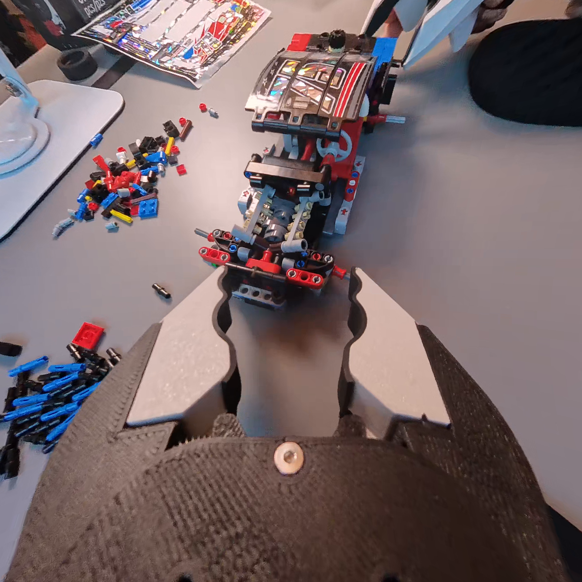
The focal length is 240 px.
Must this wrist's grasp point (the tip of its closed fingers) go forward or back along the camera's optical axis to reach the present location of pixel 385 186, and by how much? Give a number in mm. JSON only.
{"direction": "forward", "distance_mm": 53}

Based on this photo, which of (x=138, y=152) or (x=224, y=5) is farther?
(x=224, y=5)

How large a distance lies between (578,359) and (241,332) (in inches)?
8.16

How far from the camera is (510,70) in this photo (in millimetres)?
214

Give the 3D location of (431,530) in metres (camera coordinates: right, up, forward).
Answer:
(0.024, -0.040, 0.041)

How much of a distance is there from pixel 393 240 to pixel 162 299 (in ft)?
0.599

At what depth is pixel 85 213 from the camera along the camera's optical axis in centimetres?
22.3

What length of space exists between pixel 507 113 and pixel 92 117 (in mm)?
421

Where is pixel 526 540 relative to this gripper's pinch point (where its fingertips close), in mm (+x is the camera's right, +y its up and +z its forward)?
(42, -58, -109)

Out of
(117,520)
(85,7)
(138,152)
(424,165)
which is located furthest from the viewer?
(85,7)

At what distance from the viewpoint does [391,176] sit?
20.9 cm

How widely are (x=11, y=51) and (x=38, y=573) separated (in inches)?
103.07

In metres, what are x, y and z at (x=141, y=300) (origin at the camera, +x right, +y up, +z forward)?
(-0.116, -0.007, 0.189)

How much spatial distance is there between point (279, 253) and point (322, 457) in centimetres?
11.9

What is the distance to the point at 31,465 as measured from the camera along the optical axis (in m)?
0.153

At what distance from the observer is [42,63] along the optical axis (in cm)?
34.0

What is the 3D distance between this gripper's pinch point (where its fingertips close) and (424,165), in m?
0.158

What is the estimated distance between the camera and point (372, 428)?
6.8cm

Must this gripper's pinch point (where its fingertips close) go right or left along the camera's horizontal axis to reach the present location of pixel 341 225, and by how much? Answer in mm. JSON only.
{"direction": "right", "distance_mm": 37}

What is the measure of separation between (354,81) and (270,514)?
0.674 ft

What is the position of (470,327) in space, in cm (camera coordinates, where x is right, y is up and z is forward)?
(11.6, -2.4, 15.7)

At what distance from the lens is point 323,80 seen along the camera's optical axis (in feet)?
0.507

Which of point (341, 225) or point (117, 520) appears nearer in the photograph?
point (117, 520)

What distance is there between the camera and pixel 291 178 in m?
0.148

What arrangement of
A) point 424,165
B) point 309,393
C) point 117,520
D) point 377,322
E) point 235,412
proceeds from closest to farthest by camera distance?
point 117,520 < point 377,322 < point 235,412 < point 309,393 < point 424,165

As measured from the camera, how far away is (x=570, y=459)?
0.419 feet

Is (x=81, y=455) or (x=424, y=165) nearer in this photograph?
(x=81, y=455)
